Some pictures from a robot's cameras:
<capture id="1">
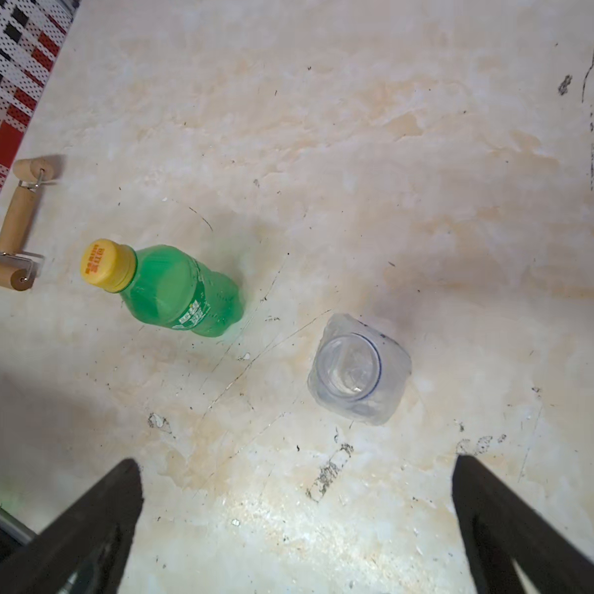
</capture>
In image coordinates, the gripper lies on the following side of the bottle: right.
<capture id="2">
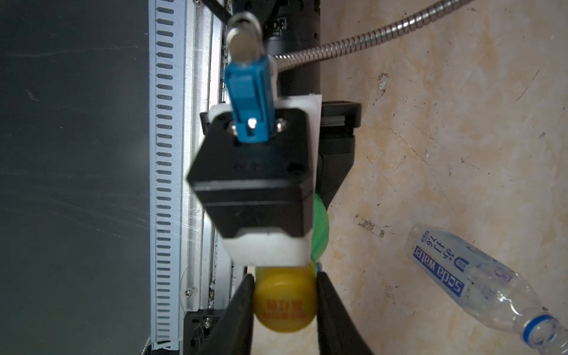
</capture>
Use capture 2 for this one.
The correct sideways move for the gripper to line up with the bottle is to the right.
